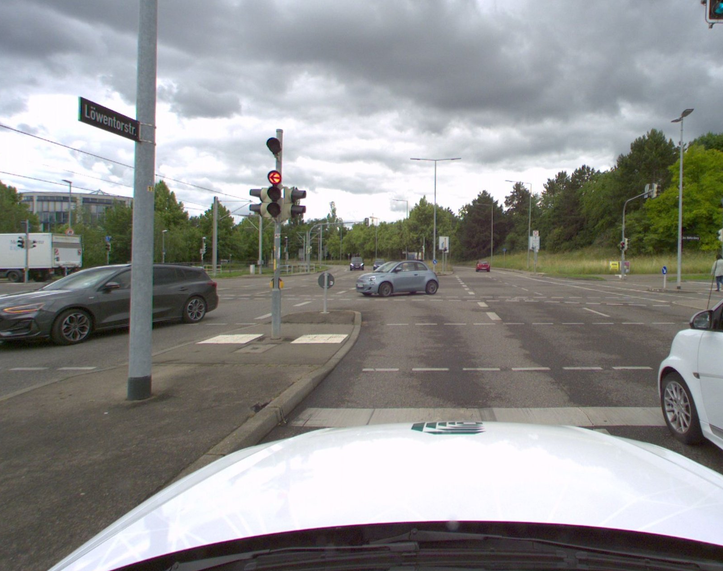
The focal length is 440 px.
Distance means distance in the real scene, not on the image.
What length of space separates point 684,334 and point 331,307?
11533 mm

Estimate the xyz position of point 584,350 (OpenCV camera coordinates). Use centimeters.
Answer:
(360, 105, 656)

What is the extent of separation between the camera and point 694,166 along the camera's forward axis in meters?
40.5

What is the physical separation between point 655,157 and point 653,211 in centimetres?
634

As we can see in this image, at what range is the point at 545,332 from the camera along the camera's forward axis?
27.5 feet

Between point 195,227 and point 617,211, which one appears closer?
point 617,211

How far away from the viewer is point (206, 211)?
74632 mm

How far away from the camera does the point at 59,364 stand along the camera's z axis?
24.6 ft

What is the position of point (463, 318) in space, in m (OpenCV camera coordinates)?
(2.64, 0.83, 10.81)

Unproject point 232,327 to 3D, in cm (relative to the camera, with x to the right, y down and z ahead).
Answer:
(-278, 91, 1070)

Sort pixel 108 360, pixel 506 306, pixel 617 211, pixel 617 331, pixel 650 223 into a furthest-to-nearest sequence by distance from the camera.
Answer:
pixel 617 211, pixel 650 223, pixel 506 306, pixel 617 331, pixel 108 360

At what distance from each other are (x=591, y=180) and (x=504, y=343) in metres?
56.0

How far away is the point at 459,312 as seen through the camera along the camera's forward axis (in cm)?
1173

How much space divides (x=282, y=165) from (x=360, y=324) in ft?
12.8

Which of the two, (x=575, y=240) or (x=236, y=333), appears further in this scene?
(x=575, y=240)

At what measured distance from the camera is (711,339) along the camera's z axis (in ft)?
9.03

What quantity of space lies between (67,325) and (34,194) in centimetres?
8492

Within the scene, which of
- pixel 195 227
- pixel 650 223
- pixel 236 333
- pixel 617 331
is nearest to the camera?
pixel 617 331

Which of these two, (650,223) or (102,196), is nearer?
(650,223)

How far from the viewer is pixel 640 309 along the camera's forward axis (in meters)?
11.3

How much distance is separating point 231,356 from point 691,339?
625 cm

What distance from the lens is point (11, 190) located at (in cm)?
6324

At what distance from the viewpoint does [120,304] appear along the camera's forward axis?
999 cm
